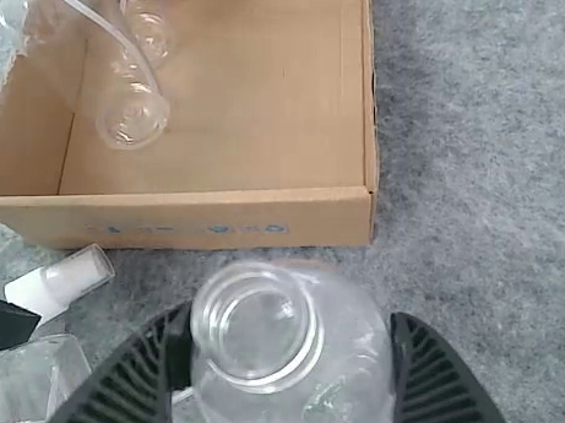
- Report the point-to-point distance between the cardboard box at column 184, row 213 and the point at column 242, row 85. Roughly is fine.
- about 5 inches
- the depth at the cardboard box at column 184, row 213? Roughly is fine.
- about 11 inches
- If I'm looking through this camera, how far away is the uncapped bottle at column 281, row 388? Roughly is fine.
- about 5 inches
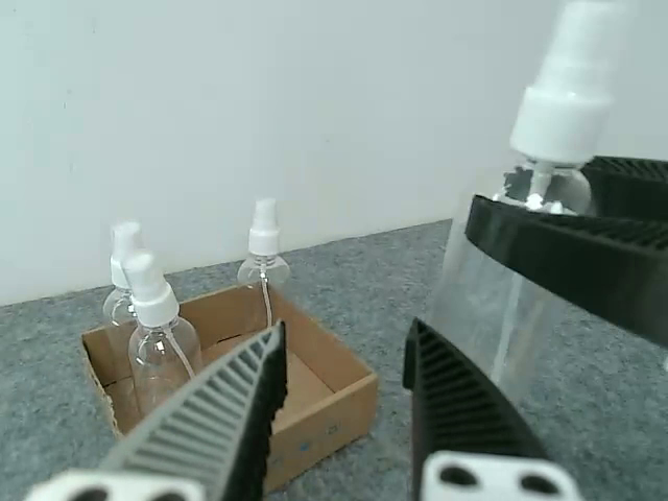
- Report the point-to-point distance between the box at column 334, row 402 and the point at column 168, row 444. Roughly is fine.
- about 11 inches
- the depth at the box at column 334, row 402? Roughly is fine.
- about 14 inches
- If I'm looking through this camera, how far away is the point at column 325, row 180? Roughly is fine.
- about 26 inches
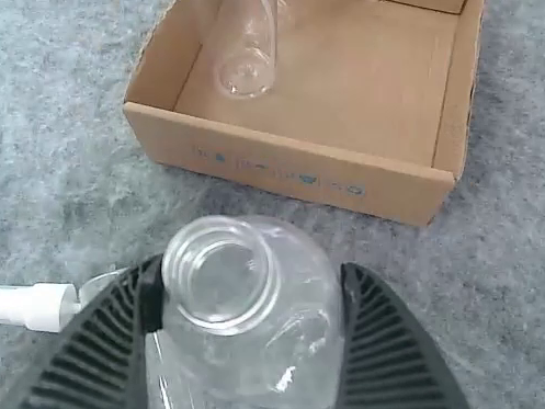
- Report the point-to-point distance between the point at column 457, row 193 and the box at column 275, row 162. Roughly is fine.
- about 4 inches
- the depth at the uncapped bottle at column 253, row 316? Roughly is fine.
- about 5 inches
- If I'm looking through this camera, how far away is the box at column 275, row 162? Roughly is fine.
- about 9 inches
